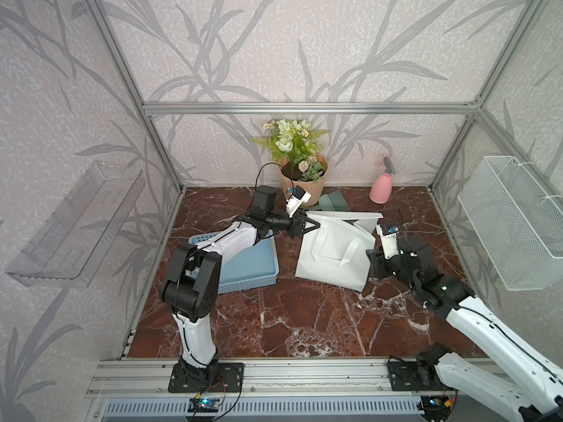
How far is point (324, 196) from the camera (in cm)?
118.2
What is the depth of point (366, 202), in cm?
118.4
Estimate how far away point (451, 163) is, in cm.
113.8
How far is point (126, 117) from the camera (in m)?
0.90
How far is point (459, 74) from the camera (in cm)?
90.1
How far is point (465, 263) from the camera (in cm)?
103.8
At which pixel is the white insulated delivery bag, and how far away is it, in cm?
(334, 252), 86.7 cm
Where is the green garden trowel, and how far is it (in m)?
(335, 201), 1.160 m
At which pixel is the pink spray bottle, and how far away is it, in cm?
(381, 193), 114.6 cm
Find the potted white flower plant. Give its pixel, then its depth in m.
(296, 144), 0.943 m
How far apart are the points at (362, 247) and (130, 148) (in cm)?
84.8
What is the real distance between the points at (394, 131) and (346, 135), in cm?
18.8
